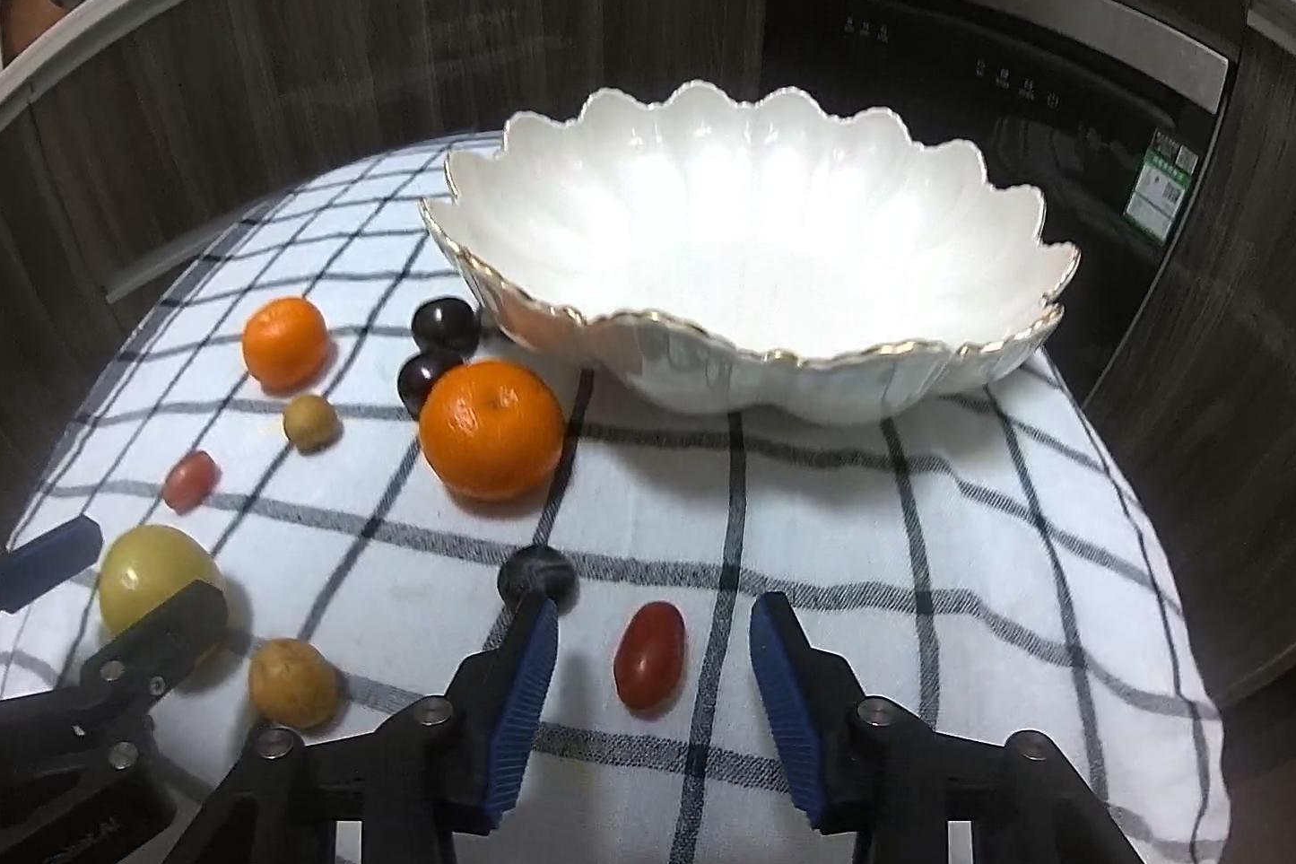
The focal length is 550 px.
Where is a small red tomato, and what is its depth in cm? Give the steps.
Location: (652, 647)
Endpoints: (619, 646), (683, 667)
Size in pixels = sqrt((683 - 619)**2 + (667 - 646)**2) = 67 px
True size ~ 1.7 cm
Depth = focal length * true size / size in pixels = 550 * 1.7 / 67 = 14.0 cm
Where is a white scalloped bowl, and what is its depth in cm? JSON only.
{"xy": [726, 254], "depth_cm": 27.1}
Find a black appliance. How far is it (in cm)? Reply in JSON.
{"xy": [995, 72], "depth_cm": 33.5}
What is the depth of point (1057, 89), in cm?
28.7
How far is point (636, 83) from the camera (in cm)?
63.5
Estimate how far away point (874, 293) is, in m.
0.249
